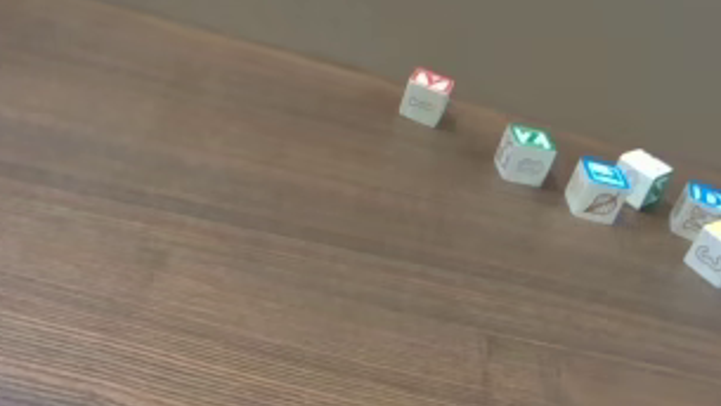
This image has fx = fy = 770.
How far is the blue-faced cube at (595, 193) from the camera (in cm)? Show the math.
True size ≈ 4.2 cm
Edges: (584, 218), (609, 162)
Size in the image = √((609 - 584)² + (218 - 162)²) = 61 px
Distance from the camera = focal length · true size / size in the image = 770 · 4.2 / 61 = 53.0 cm
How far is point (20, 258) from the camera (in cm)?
34.5
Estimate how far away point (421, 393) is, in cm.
34.1
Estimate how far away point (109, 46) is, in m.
0.548
